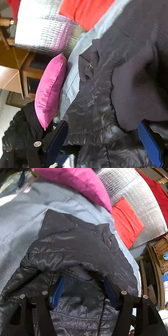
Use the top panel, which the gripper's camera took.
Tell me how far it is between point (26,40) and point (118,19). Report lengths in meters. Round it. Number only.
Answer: 0.84
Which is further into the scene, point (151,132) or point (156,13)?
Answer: point (156,13)
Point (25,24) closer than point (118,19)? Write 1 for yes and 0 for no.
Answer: 0
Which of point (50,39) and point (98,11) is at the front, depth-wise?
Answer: point (98,11)
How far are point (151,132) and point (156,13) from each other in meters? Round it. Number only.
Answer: 0.15
